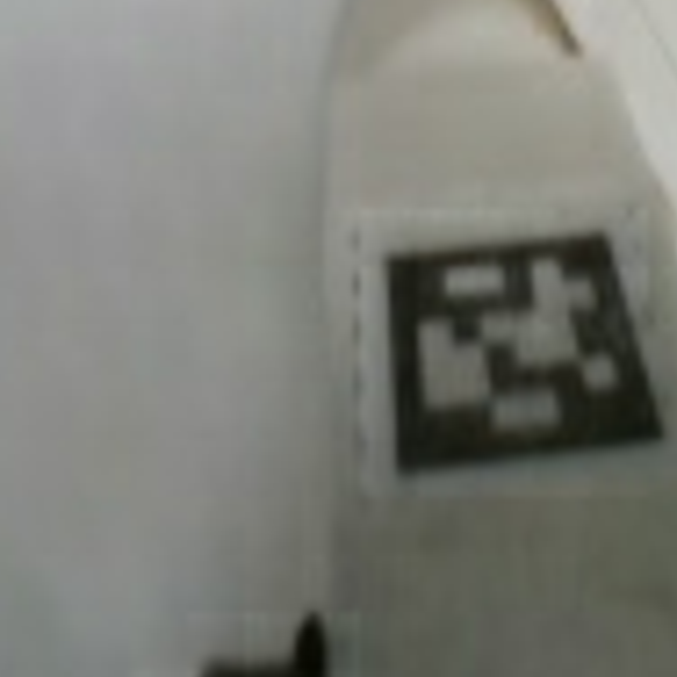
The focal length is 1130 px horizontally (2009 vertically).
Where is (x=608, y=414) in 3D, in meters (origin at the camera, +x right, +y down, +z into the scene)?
(0.019, 0.003, 0.081)

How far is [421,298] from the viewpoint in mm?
90

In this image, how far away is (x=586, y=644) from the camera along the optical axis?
0.070 metres

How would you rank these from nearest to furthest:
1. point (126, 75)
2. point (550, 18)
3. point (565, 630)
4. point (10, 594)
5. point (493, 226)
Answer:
point (565, 630) < point (493, 226) < point (550, 18) < point (126, 75) < point (10, 594)

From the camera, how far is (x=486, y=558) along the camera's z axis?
2.93 inches

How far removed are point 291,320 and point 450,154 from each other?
0.224 ft

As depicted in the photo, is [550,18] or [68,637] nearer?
[550,18]

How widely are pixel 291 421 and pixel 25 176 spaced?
0.041 m

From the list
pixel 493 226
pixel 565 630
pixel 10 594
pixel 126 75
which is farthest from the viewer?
pixel 10 594

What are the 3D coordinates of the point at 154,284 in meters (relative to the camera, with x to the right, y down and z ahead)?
(-0.025, -0.004, 0.164)

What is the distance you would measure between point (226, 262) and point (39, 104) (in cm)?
2.7

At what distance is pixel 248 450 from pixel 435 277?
0.084 m

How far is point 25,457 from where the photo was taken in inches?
6.75

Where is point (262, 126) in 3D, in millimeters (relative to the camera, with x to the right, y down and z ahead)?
(-10, -16, 158)

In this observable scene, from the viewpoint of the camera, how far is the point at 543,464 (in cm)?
7.8

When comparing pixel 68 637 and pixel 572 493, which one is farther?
pixel 68 637

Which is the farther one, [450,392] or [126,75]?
[126,75]

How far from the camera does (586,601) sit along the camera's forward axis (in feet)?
0.235

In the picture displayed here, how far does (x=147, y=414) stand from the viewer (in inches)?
6.68

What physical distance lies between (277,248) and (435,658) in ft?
0.313

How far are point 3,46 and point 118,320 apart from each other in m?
0.026

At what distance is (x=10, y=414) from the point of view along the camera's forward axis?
0.170m

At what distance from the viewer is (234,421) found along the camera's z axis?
17.0 cm
